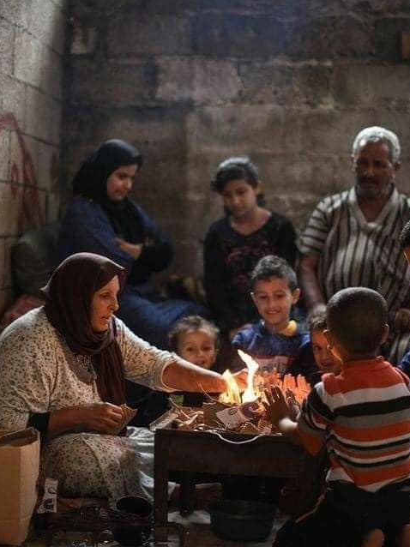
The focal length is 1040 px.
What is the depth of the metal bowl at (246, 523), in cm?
441.8
